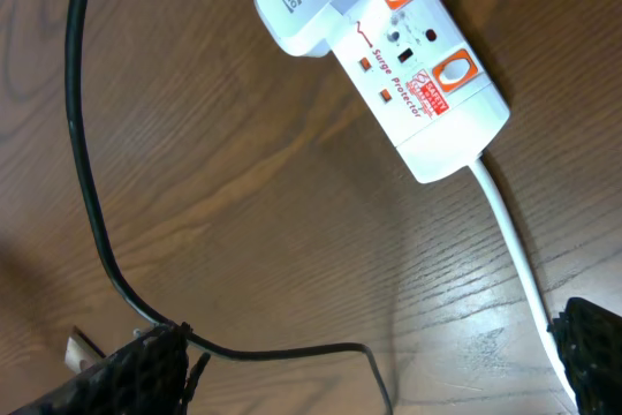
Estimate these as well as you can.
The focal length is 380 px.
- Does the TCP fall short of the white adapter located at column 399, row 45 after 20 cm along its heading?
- No.
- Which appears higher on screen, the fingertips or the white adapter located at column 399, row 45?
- The white adapter located at column 399, row 45.
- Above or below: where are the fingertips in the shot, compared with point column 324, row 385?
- Above.
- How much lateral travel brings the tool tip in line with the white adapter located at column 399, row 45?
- Right by 22 mm.
